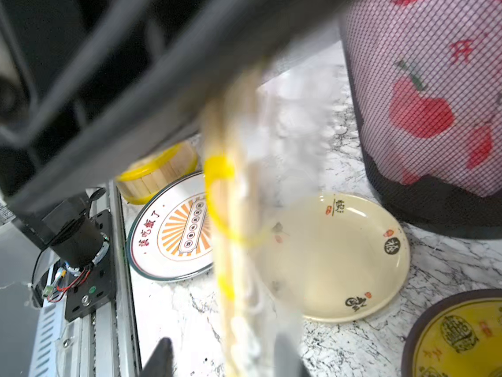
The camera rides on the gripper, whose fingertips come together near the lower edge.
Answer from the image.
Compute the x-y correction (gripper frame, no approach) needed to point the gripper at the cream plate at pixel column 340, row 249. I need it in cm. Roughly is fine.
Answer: You'd move 13 centimeters to the right and 11 centimeters down.
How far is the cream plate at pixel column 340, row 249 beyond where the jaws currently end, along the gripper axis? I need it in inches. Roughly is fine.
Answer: The cream plate at pixel column 340, row 249 is 8 inches ahead.
